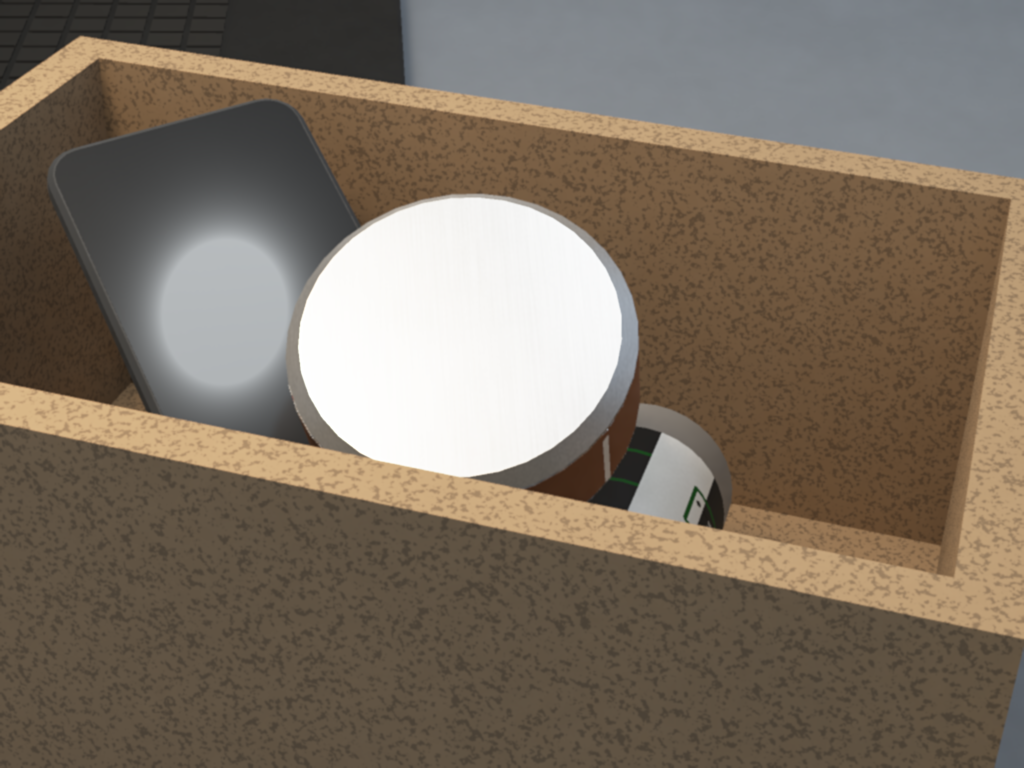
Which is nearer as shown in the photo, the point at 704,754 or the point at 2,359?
the point at 704,754

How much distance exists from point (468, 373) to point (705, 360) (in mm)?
133

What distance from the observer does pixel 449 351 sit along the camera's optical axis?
16.41 inches

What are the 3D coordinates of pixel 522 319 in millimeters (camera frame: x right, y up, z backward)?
(2, 15, -420)

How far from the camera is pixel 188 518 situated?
366 millimetres

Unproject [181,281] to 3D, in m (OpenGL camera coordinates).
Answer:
(-0.087, 0.027, -0.463)

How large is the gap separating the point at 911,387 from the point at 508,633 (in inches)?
7.92

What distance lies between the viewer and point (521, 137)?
0.508 m

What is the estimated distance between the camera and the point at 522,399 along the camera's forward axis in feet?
1.343

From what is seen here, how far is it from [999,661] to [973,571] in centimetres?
2.0

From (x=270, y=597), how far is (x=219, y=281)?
12.2cm

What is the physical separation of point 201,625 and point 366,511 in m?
0.056

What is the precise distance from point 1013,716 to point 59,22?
579 millimetres

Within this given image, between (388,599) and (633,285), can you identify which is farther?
(633,285)

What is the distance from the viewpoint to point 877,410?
20.44 inches

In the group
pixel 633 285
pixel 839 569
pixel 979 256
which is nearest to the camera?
pixel 839 569

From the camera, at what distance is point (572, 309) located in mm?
420

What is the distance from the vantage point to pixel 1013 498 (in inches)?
14.05

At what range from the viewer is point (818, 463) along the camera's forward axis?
535 mm

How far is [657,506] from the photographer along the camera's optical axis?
0.456m

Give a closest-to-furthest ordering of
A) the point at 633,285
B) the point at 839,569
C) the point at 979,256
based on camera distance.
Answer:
the point at 839,569 → the point at 979,256 → the point at 633,285

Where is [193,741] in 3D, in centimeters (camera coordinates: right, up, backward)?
(-7.2, -8.1, -40.1)
